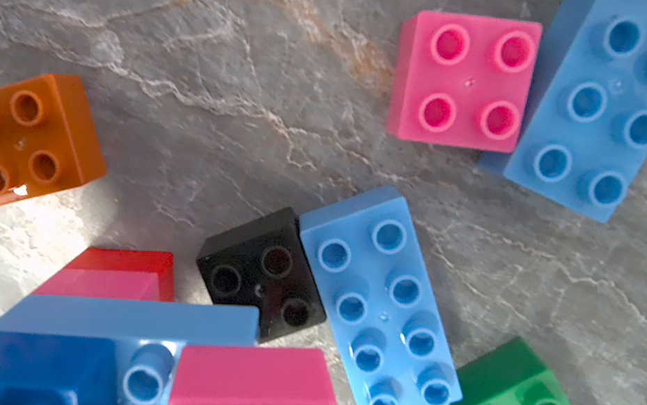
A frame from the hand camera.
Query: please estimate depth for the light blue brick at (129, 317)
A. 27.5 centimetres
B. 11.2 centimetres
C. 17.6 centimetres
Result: B. 11.2 centimetres
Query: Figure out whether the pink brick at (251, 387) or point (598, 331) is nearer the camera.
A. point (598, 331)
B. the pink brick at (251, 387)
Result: B. the pink brick at (251, 387)
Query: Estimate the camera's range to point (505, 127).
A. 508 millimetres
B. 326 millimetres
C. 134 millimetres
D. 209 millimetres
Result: C. 134 millimetres
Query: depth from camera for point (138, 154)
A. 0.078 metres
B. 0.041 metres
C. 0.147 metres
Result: C. 0.147 metres
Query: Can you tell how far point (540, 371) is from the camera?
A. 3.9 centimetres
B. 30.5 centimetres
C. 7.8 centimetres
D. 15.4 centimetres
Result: D. 15.4 centimetres
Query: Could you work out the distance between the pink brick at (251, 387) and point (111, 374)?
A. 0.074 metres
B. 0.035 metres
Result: B. 0.035 metres
